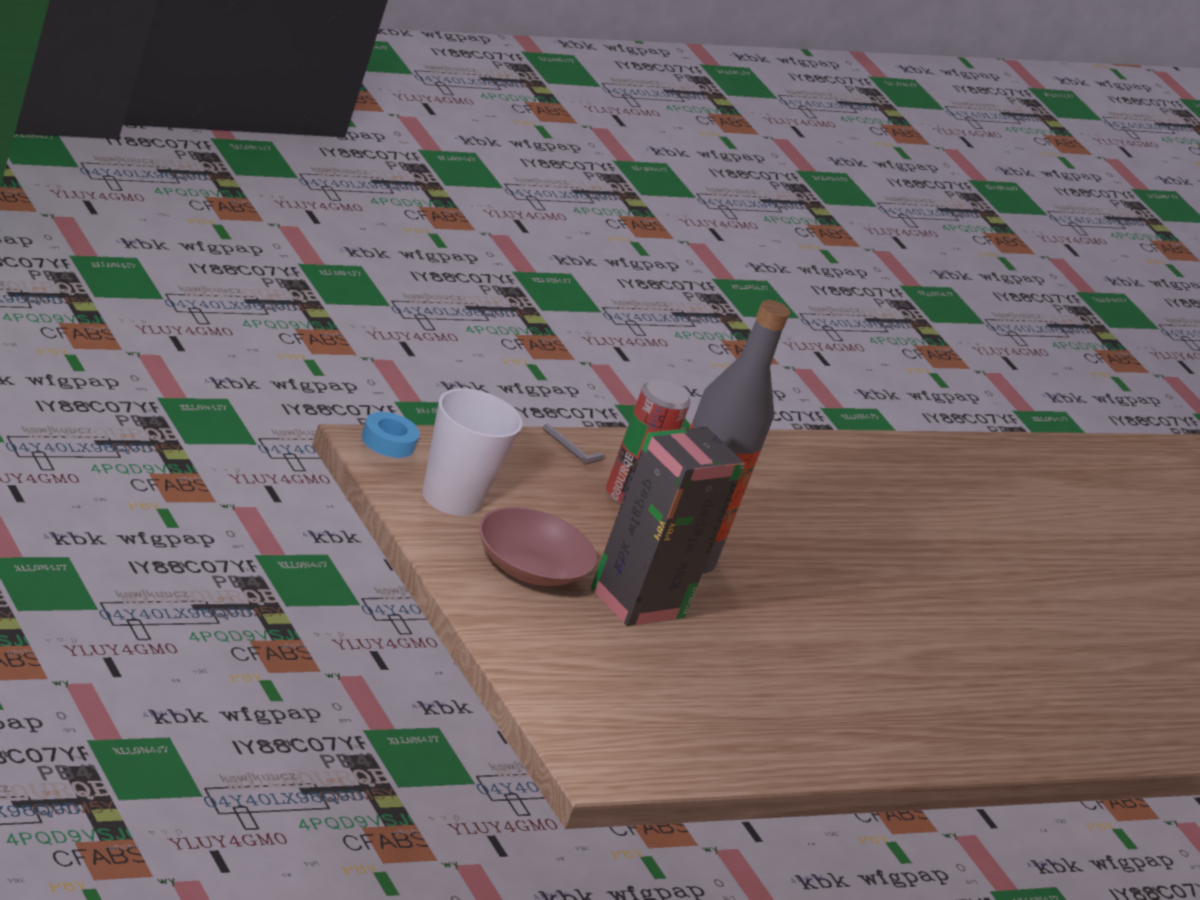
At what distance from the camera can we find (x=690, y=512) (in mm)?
3702

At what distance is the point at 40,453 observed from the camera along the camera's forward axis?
533.6cm

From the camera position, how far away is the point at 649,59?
23.550ft

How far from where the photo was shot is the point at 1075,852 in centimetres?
528.8

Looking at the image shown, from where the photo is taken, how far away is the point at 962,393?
6391 millimetres

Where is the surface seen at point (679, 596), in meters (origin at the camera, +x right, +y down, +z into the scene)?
(0.080, 0.147, 3.771)

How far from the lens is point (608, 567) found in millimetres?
3765

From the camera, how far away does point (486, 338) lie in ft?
19.796

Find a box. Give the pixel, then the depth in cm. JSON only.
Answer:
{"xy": [667, 525], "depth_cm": 369.3}

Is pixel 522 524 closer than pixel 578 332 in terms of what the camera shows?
Yes

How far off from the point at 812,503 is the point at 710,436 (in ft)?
1.237

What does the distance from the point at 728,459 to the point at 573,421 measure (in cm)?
219.6

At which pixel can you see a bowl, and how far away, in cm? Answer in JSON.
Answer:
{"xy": [536, 546], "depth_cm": 381.8}

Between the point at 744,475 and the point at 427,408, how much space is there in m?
2.001

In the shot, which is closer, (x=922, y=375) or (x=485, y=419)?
(x=485, y=419)

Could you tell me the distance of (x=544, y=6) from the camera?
23.206 ft

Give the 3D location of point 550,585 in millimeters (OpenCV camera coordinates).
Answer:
(-49, 135, 3747)

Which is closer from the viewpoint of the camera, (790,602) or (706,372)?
(790,602)

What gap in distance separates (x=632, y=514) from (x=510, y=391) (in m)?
2.194
